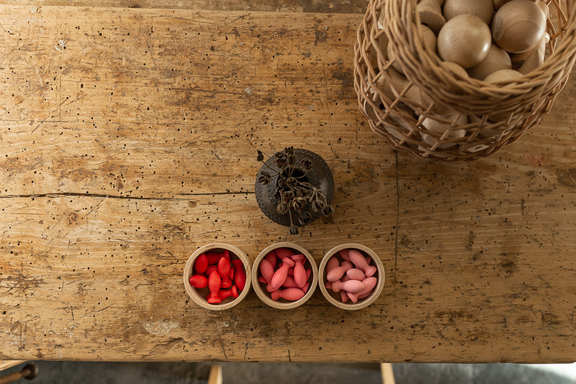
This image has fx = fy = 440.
Not the length, the width: how wide is the bowl rim at (265, 295)? I need it in inches. Reply in plain English.

Around 2.9 inches, I'd say.

How much jaw opening does the small wooden bowl at (205, 291) require? I need it in inches. Reply in plain English.

3.0 inches wide.

Depth to the dark metal ornament, please. I need it in inches. Reply in plain English.

Roughly 18.3 inches.

